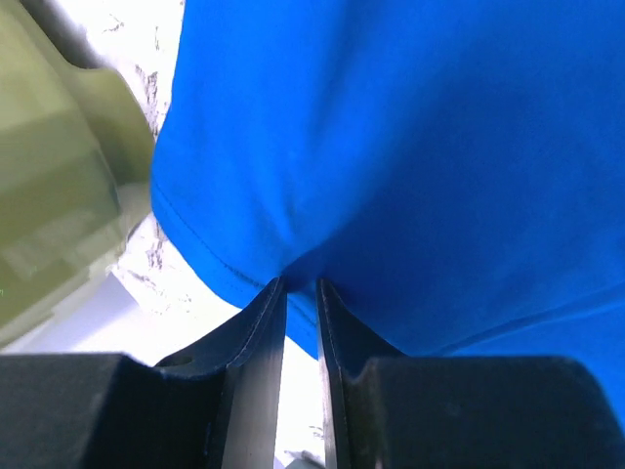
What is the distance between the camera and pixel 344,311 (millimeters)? 107
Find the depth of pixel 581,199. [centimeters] 8.4
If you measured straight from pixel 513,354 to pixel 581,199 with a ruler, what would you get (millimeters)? 62
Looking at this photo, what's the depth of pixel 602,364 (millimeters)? 108
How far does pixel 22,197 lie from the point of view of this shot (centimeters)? 12.2
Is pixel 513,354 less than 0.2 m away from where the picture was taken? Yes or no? Yes
